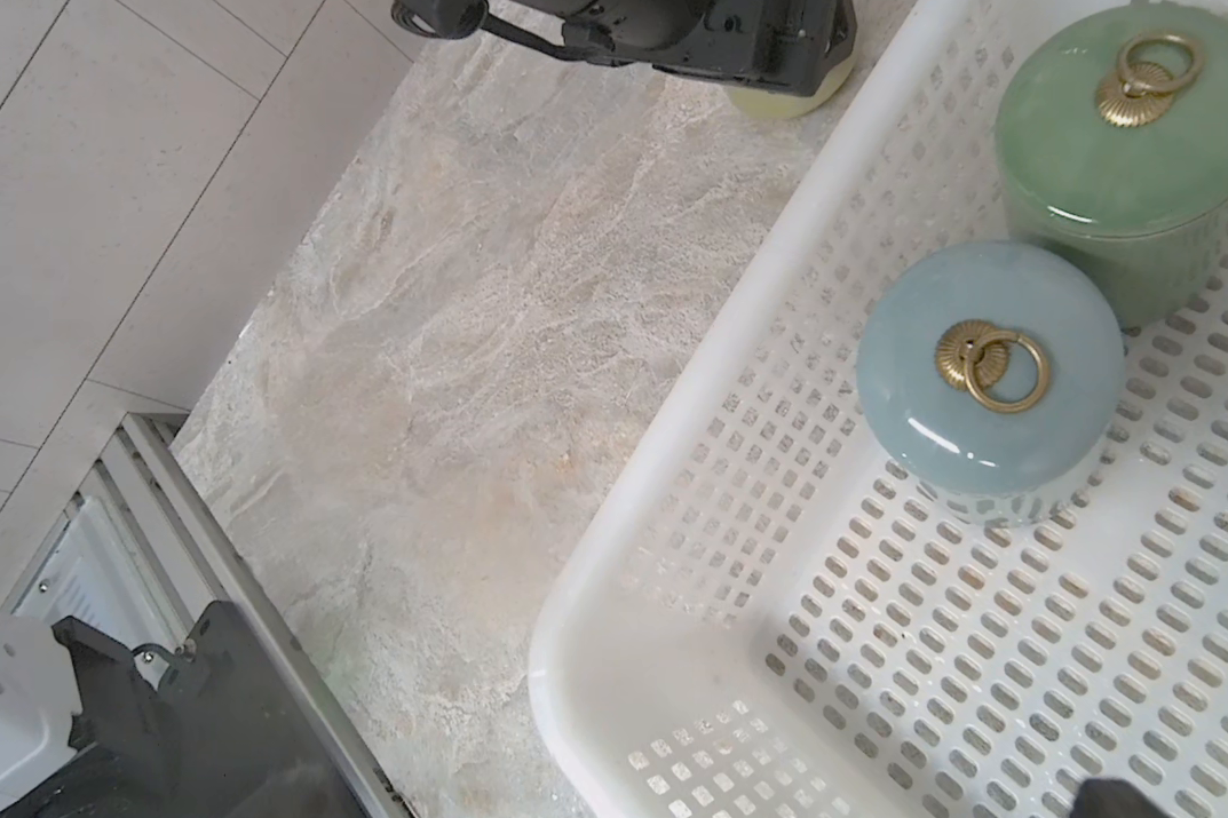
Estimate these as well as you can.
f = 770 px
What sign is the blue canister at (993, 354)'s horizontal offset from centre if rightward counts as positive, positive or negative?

positive

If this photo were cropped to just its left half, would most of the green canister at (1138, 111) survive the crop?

no

